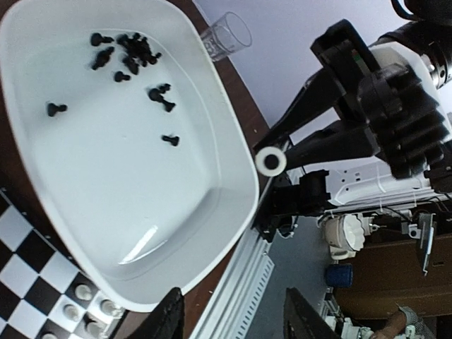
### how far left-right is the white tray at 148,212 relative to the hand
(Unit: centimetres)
left by 11.2 centimetres

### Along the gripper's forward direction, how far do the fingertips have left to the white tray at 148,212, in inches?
7.3 inches

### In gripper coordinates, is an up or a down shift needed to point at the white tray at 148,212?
down

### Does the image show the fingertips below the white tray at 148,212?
yes

